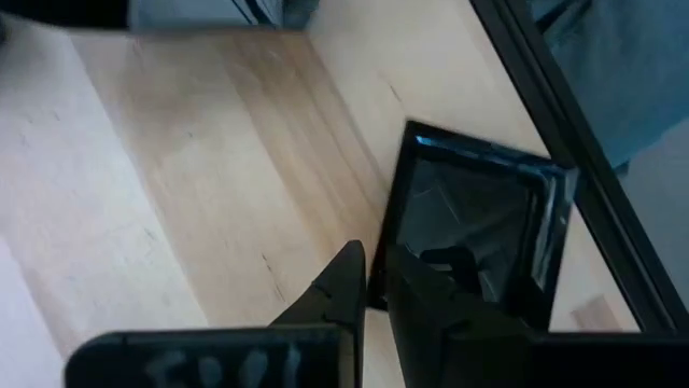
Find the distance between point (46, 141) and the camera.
About 4.6 in.

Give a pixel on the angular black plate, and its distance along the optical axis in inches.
(474, 221), 5.0 in

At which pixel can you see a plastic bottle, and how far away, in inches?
I don't see the plastic bottle anywhere in the frame.

